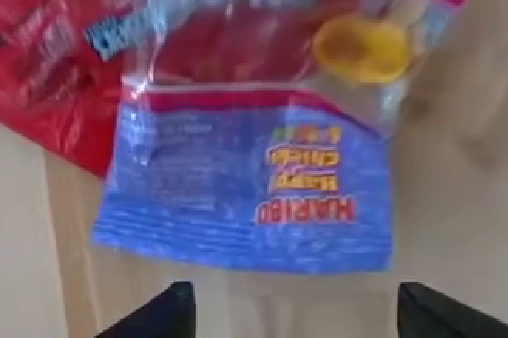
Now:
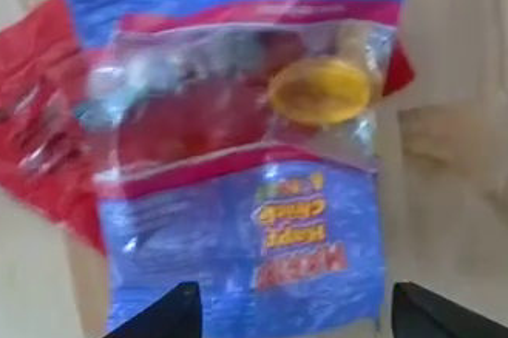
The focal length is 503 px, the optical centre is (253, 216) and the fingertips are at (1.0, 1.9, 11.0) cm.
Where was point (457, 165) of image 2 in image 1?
[440, 110]
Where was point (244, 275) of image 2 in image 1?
[247, 208]
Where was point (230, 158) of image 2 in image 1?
[258, 92]
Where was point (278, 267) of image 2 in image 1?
[285, 207]
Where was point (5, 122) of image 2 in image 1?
out of view
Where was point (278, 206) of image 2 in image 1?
[293, 149]
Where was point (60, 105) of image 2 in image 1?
[65, 29]
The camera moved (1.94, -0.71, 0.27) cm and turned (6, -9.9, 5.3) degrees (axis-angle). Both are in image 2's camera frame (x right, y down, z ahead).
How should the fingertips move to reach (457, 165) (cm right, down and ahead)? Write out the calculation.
In image 1: (440, 110)
Lens distortion: small
Corrected for the turn = (440, 110) rotated by (-6, 9.9, -5.3) degrees = (533, 136)
Disparity in x = 533 - 457 = 76 px
Pixels from centre = 533 - 253 = 280 px
Depth = (focal length * move right - pixels from centre * move ahead) / disparity = (503 * 1.94 - 280 * 0.27) / 76 = (975.82 - 75.6) / 76 = 900.22 / 76 = 11.8 cm
Right of the camera = (x - centre x) * depth / focal length = (457 - 253) * 11.8 / 503 = 4.8 cm
Down from the camera = (y - centre y) * depth / focal length = (165 - 216) * 11.8 / 503 = -1.2 cm
From the fingertips = (right, down, depth) - fingertips = (4.8, -1.2, 11.8) - (1.0, 1.9, 11.0) = (3.8, -3.1, 0.8) cm
Would closing now pinch that exact spot? no
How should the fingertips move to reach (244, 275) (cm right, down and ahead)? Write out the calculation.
In image 1: (247, 208)
Lens distortion: small
Corrected for the turn = (247, 208) rotated by (-6, 9.9, -5.3) degrees = (336, 258)
Disparity in x = 336 - 244 = 92 px
Pixels from centre = 336 - 253 = 83 px
Depth = (focal length * move right - pixels from centre * move ahead) / disparity = (503 * 1.94 - 83 * 0.27) / 92 = (975.82 - 22.41) / 92 = 953.41 / 92 = 10.4 cm
Right of the camera = (x - centre x) * depth / focal length = (244 - 253) * 10.4 / 503 = -0.2 cm
Down from the camera = (y - centre y) * depth / focal length = (275 - 216) * 10.4 / 503 = 1.2 cm
From the fingertips = (right, down, depth) - fingertips = (-0.2, 1.2, 10.4) - (1.0, 1.9, 11.0) = (-1.2, -0.7, -0.6) cm
Would closing now pinch that exact spot? yes
